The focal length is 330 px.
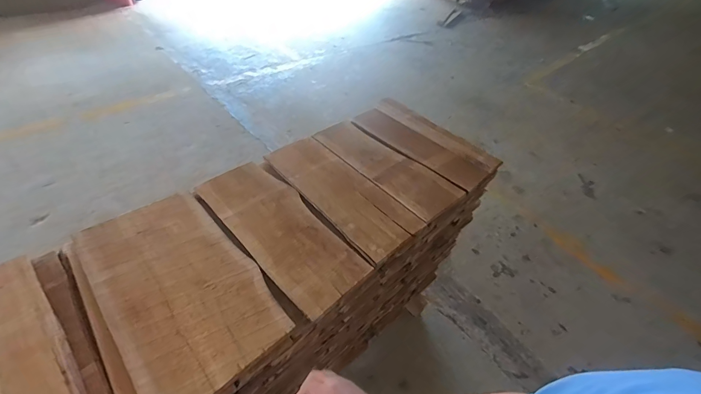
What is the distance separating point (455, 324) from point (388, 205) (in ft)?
3.462

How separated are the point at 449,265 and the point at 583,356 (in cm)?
76.4

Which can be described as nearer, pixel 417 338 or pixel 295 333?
pixel 295 333

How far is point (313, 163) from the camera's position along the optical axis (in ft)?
3.514

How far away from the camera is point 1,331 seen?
2.015 feet

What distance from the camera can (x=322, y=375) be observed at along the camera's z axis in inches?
22.62

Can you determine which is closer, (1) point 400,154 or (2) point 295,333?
(2) point 295,333

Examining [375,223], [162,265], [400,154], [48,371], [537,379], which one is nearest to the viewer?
[48,371]

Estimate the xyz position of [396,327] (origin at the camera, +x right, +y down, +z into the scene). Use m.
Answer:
(0.221, 0.631, 1.584)

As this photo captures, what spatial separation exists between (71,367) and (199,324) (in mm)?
222

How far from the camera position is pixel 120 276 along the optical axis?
0.717 meters

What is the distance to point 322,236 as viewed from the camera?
2.823ft

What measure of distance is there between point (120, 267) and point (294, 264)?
1.282 ft

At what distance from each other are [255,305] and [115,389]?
0.272 meters

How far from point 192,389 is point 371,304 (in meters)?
0.603

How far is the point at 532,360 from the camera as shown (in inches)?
63.85

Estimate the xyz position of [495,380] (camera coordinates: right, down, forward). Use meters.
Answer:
(0.669, 0.846, 1.524)

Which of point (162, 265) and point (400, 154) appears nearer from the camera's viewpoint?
point (162, 265)

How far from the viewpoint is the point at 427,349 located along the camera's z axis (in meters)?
1.566

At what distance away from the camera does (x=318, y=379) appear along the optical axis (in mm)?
562

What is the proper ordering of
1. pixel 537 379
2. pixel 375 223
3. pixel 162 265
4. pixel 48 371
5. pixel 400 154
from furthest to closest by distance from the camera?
pixel 537 379
pixel 400 154
pixel 375 223
pixel 162 265
pixel 48 371

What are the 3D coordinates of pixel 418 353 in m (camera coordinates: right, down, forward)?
(0.314, 0.725, 1.525)
